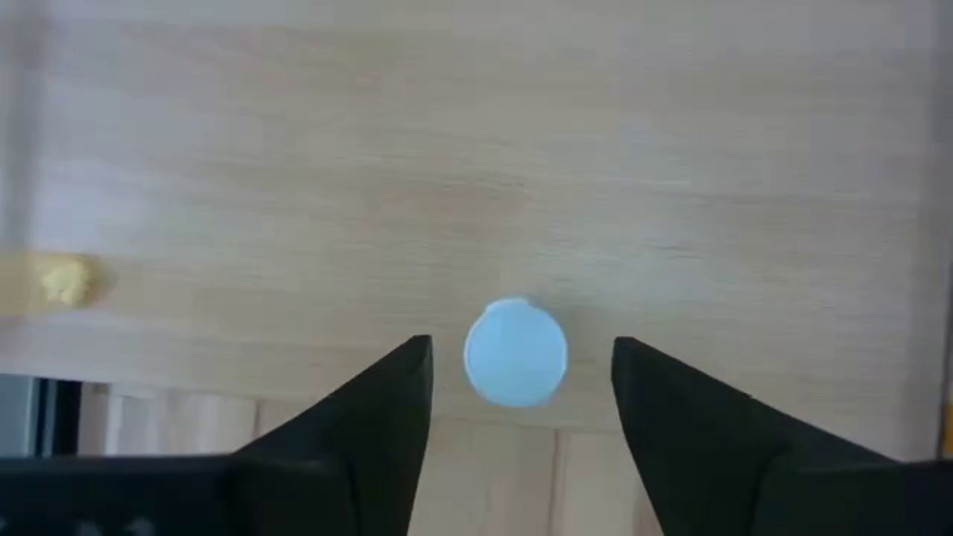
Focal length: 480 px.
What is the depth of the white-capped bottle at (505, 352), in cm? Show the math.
Real span ≈ 2.6 cm
Edge pixels: (463, 352), (568, 352)
Span in the image = 568 − 463 = 105 px
Depth = focal length × real span ÷ span in the image = 480 × 2.6 ÷ 105 = 11.9 cm
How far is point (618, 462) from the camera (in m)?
0.322
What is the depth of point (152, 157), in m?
0.194
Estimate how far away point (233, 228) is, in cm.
19.1
